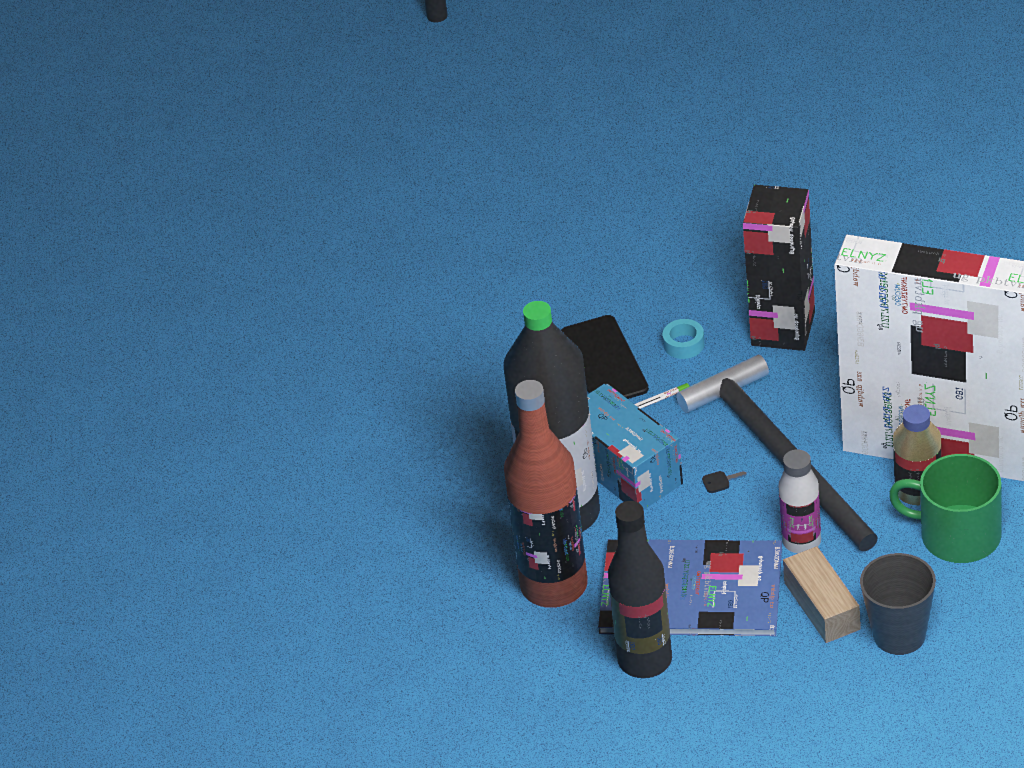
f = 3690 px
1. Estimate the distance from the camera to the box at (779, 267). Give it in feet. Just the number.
14.0
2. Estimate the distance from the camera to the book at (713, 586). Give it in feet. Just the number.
13.4
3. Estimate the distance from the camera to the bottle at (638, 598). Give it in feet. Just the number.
12.8
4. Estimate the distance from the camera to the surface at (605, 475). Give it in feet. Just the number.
13.8
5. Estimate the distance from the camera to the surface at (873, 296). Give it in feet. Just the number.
13.2
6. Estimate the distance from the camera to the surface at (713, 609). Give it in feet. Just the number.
13.3
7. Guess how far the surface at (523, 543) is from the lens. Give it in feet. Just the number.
13.2
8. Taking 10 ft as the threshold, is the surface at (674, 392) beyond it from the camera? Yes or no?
Yes
